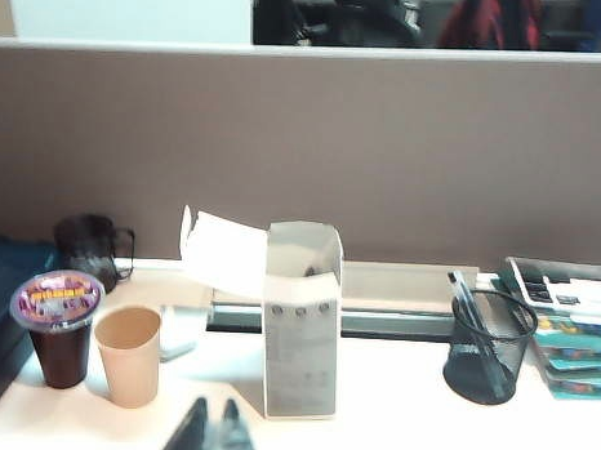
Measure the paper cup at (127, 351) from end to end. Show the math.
True span: about 10.7 cm
Opposite edges: (127, 307), (127, 406)
Span in the image = 406 - 307 = 99 px
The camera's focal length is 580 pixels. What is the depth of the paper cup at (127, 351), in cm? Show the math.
Depth = focal length * true span / span in the image = 580 * 10.7 / 99 = 62.7 cm
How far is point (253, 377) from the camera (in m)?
0.70
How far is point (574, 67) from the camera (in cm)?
69.9
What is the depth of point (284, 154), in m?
0.78
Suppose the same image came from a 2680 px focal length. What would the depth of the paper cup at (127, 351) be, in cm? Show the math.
Depth = focal length * true span / span in the image = 2680 * 10.7 / 99 = 289.7 cm
